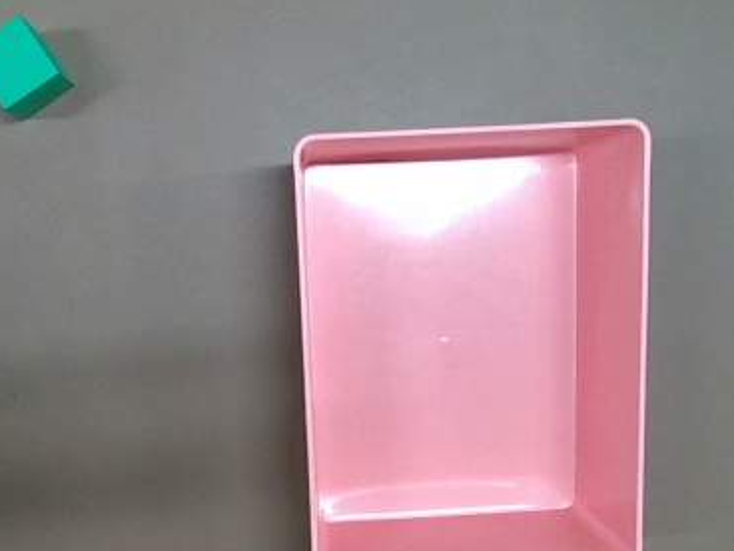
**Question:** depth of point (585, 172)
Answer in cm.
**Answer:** That's 63.3 cm.

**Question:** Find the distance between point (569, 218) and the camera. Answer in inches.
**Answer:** Looks like 25.4 in.

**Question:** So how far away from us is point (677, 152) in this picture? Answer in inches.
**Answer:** 25.8 in, roughly.

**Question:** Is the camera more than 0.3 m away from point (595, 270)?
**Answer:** yep

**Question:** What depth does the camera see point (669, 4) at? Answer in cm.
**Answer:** Roughly 64.5 cm from the viewpoint.

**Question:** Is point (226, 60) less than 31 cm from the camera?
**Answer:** nope

